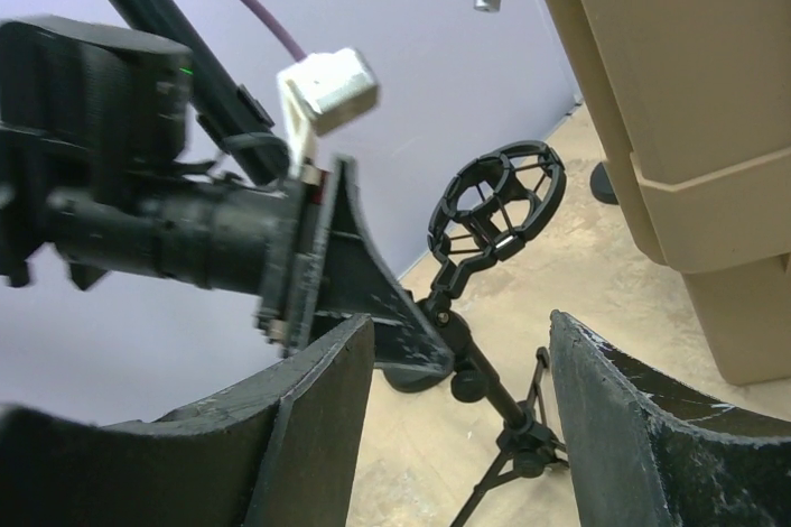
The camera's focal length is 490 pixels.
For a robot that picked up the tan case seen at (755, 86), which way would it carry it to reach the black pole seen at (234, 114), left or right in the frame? Left
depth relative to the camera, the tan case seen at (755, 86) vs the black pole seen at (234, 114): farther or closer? Closer
